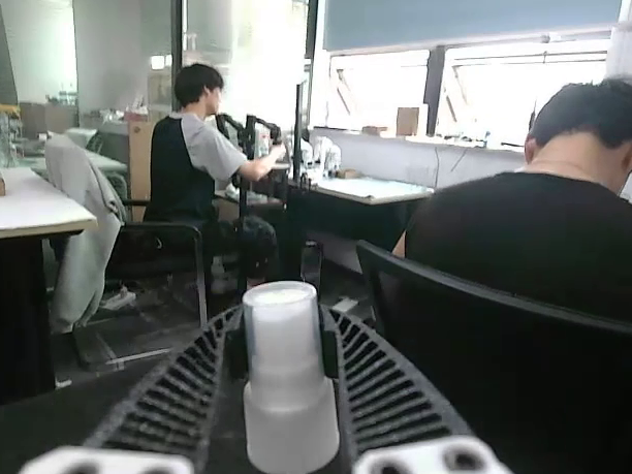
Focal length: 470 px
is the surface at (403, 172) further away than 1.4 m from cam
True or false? true
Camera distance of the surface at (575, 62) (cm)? That's 211.6 cm.
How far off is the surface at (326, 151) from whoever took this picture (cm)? Depth: 248.8 cm.
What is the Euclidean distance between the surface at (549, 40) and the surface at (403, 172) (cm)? Roughly 95.2 cm in a straight line.
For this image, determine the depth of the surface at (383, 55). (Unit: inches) I'd estimate 111.3 in.
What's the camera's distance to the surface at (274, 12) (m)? About 3.059 m from the camera.
